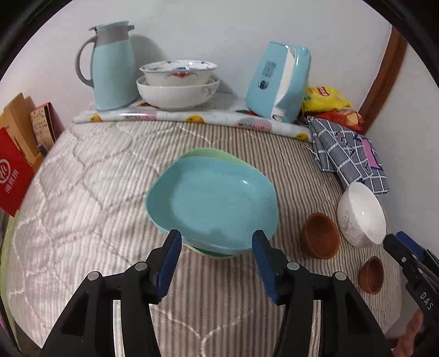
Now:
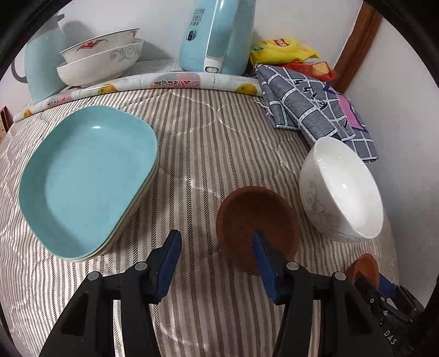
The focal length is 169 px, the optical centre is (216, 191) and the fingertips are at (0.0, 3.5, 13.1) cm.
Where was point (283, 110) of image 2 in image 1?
[327, 158]
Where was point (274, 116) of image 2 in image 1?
[321, 162]
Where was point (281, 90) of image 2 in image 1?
[327, 143]
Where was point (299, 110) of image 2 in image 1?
[338, 161]
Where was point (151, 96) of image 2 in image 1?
[235, 135]
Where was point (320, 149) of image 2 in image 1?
[351, 190]
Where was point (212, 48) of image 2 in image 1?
[282, 102]
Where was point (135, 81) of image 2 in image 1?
[223, 119]
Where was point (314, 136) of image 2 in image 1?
[347, 180]
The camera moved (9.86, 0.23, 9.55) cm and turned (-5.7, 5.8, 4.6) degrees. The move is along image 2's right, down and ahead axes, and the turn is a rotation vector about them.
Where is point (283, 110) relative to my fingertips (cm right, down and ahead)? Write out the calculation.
Same point in image 1: (327, 158)
Lens distortion: large, but it mostly cancels out here
Without the rotation = (327, 158) rotated by (5.7, -5.8, -4.6) degrees = (303, 135)
Parallax in y = 135 − 110 = 25 px
Pixels from centre = 135 − 191 = -56 px
Depth = (focal length × move down − pixels from centre × move ahead) / parallax = (169 × 0.23 − (-56) × 9.55) / 25 = (38.87 − (-534.8)) / 25 = 573.67 / 25 = 22.9 cm
Right of the camera ≈ 10.5 cm
Down from the camera ≈ -12.6 cm
From the fingertips = (right, down, depth) − fingertips = (10.5, -12.6, 22.9) − (0.0, 3.5, 13.1) = (10.5, -16.1, 9.8) cm
Between the fingers? no
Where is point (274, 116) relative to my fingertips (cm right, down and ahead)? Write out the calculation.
Same point in image 1: (321, 162)
Lens distortion: too large to triangulate
Depth by eye ≈ 22.7 cm
Right of the camera ≈ 8.8 cm
Down from the camera ≈ -11.3 cm
From the fingertips = (right, down, depth) − fingertips = (8.8, -11.3, 22.7) − (0.0, 3.5, 13.1) = (8.8, -14.8, 9.6) cm
Between the fingers? no
